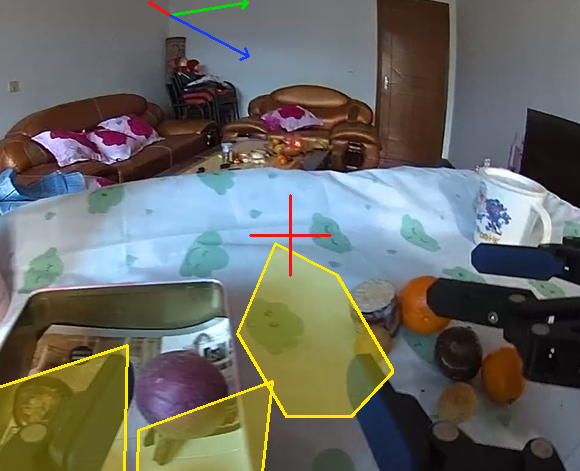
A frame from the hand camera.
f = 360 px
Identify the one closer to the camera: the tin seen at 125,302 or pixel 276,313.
The tin seen at 125,302

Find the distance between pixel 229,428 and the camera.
0.18 m

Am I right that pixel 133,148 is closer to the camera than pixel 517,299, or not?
No

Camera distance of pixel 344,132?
3.32 m

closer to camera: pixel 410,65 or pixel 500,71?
Pixel 500,71

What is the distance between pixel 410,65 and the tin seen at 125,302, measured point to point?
4.39 m

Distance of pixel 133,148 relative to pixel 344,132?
1.90 m

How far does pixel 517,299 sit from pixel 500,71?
3.35 m

